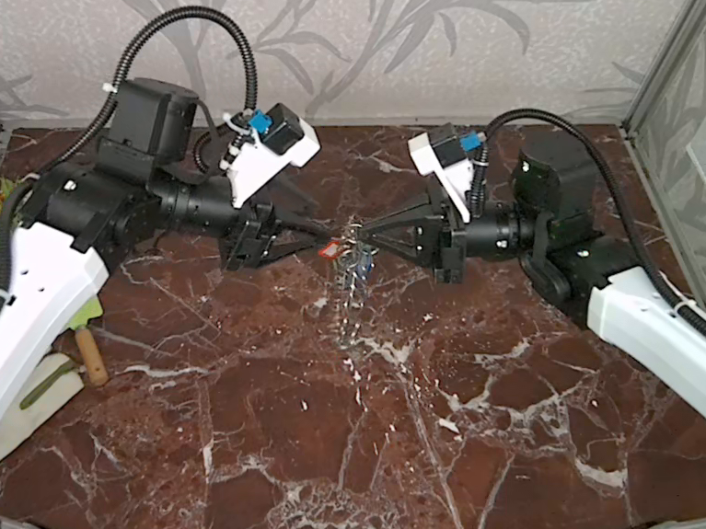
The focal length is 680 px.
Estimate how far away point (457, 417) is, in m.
0.894
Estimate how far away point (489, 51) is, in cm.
117.8
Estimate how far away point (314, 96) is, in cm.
124.3
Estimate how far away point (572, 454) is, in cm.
86.5
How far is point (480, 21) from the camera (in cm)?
112.8
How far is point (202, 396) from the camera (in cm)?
91.1
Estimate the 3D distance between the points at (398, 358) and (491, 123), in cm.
41.5
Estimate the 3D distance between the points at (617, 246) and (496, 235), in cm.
10.7
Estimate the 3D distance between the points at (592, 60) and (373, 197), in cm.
46.6
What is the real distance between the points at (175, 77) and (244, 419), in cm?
61.5
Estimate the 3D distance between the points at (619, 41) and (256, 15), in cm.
62.4
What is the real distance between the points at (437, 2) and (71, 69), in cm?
63.9
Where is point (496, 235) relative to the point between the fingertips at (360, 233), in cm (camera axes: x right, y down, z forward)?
13.0, 0.0, -4.0
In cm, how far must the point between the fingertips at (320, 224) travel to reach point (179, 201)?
15.1
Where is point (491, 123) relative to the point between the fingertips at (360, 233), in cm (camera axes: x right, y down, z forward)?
12.6, -11.1, -3.4
